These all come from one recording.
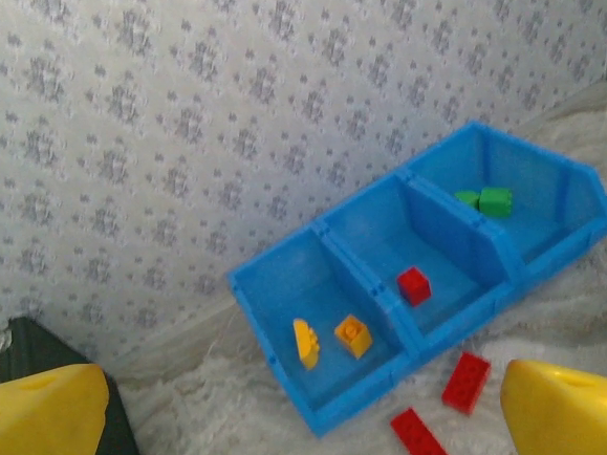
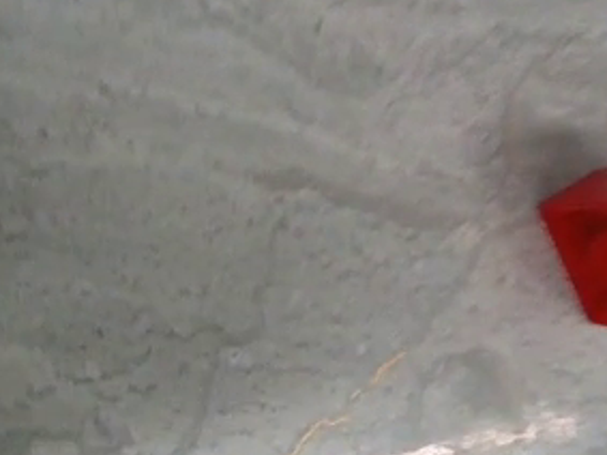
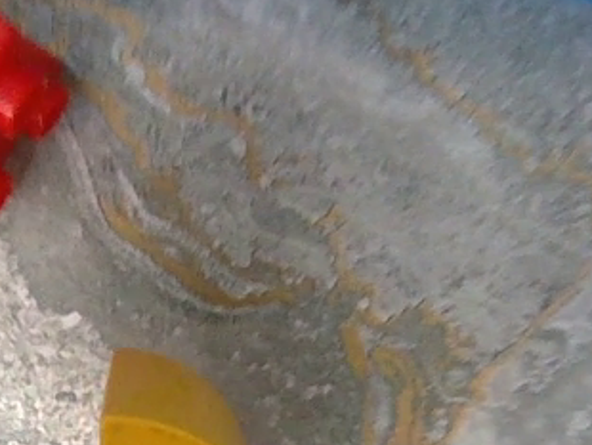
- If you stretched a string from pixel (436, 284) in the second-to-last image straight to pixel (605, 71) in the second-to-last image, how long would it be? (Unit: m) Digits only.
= 0.066
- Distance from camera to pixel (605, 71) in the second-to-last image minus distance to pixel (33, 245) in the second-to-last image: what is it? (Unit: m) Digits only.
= 0.033
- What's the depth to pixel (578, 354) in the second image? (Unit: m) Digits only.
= 0.193
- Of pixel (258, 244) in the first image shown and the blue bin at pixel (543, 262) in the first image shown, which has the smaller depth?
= blue bin at pixel (543, 262) in the first image shown
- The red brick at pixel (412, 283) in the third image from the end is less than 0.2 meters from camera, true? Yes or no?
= No.
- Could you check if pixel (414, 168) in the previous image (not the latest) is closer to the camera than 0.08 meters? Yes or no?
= No.
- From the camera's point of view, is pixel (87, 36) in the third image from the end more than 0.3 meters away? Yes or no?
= Yes.
